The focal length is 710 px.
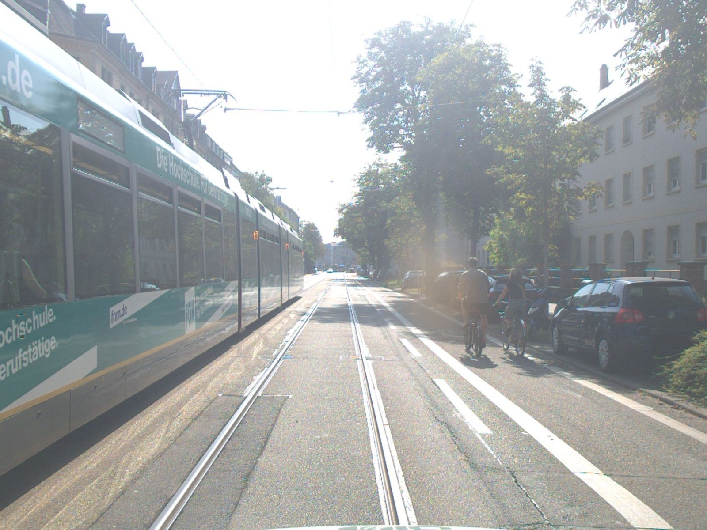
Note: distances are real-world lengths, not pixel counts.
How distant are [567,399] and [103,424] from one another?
18.3ft

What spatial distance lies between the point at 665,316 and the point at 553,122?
25.8 feet

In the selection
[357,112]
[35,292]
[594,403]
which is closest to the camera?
[35,292]

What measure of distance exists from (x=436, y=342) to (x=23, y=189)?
9.24 m

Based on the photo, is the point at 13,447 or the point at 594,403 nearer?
the point at 13,447

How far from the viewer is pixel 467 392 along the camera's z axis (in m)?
9.04

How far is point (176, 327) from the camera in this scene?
8.81m

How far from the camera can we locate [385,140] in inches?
1528

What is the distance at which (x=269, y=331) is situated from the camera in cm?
1800

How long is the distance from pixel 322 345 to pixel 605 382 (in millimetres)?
5811

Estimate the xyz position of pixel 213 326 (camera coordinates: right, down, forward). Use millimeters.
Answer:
(-2223, 926, 11331)

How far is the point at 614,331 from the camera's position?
449 inches

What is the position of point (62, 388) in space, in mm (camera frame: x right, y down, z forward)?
(-2096, 845, 5150)

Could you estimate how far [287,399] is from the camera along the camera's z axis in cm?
856

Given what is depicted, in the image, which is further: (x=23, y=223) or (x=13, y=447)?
(x=23, y=223)

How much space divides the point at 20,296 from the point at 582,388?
7.74 meters

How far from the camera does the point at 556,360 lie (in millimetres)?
13681

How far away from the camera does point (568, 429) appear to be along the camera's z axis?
23.7 ft

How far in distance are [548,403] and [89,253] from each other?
5.62m

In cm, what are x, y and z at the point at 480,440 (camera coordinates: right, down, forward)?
(117, 153, 654)

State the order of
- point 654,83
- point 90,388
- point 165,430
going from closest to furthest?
point 90,388 < point 165,430 < point 654,83

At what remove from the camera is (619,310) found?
11382 millimetres

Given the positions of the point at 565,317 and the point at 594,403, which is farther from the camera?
the point at 565,317
